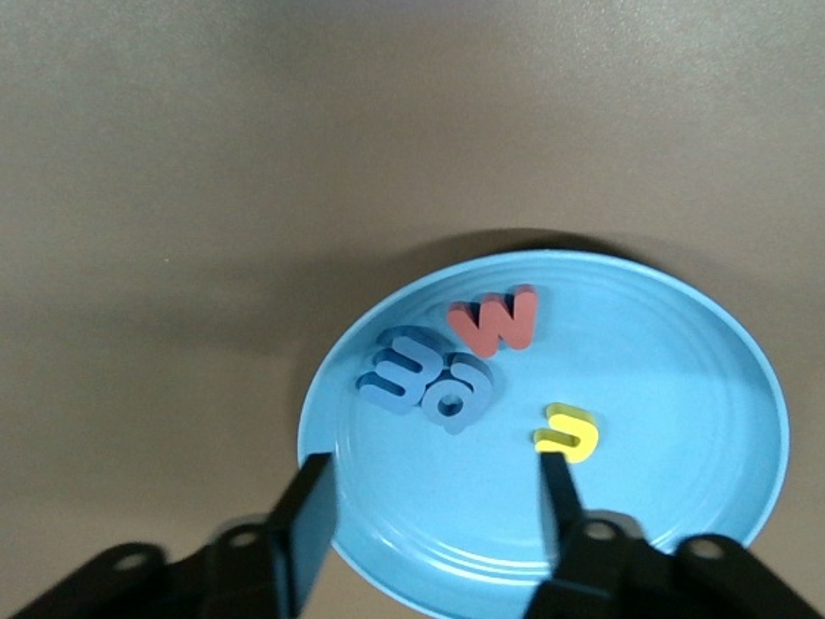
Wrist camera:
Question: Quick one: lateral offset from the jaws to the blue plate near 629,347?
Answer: right by 7.4 centimeters

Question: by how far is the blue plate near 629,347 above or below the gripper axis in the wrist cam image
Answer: up by 2.0 centimeters

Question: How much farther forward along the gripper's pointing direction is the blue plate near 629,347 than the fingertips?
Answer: approx. 6.8 centimeters

